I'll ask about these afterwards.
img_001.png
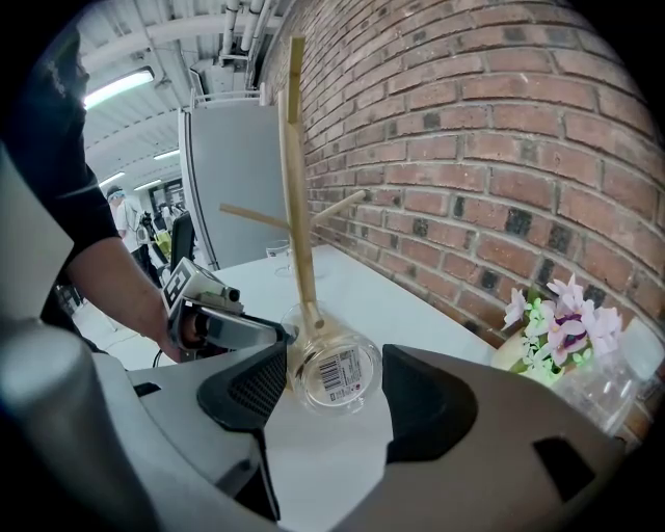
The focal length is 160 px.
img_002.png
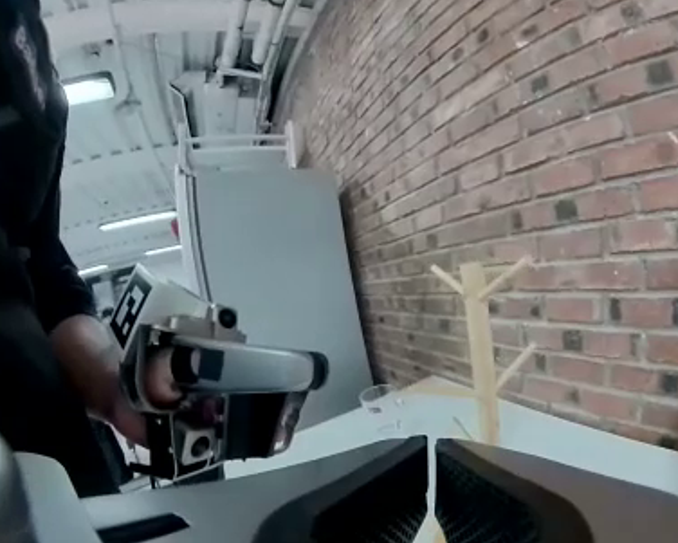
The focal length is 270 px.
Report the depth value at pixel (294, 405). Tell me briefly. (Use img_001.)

The camera is 17.3 centimetres from pixel (294, 405).

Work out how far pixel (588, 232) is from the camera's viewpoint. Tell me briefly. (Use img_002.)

31.1 centimetres or so.

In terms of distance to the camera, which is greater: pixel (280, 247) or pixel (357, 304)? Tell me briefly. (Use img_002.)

Pixel (357, 304), I'd say.

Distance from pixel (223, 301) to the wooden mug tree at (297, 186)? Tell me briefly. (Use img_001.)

17.8 centimetres or so.

